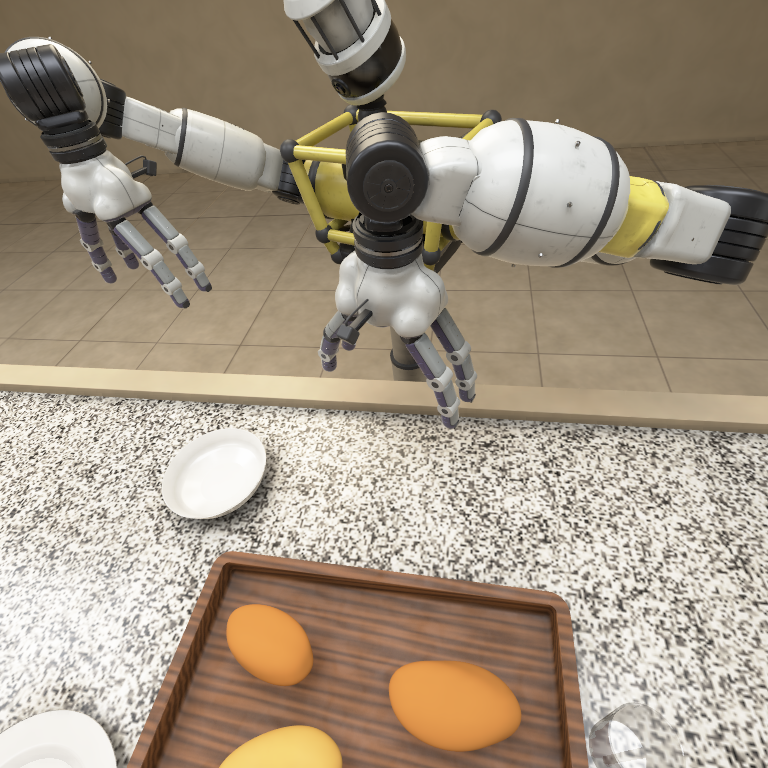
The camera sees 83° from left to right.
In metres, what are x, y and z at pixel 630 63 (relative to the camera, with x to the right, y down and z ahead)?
(2.137, -2.779, 3.723)

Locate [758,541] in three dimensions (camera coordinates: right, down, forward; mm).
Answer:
(591, 248, 677)

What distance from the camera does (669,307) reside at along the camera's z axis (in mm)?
2525

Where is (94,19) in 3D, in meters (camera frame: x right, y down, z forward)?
(-2.780, -3.500, 4.123)

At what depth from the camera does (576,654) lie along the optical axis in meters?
0.601

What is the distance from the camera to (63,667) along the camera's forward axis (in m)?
0.662

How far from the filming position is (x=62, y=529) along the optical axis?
0.829m

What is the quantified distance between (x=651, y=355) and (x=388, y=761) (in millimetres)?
2327

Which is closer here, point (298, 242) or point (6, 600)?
point (6, 600)

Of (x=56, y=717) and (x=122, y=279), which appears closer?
(x=56, y=717)

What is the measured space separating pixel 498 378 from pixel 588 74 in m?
3.357

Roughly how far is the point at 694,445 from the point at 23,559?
4.156ft

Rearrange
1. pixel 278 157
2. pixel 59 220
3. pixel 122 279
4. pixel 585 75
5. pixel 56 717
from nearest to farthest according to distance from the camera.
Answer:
pixel 56 717
pixel 278 157
pixel 122 279
pixel 585 75
pixel 59 220

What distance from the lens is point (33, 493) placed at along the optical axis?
896 millimetres

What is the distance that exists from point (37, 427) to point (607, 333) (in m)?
2.552

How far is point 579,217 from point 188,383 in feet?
2.991

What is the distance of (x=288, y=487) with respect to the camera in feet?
2.752

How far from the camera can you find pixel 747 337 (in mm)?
2293

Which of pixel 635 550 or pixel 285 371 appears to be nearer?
pixel 635 550

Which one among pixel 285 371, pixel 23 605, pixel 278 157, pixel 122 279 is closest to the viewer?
pixel 23 605

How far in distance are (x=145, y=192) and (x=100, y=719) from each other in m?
0.826

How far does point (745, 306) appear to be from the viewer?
246.0 cm

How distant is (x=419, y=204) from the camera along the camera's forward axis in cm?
44.9
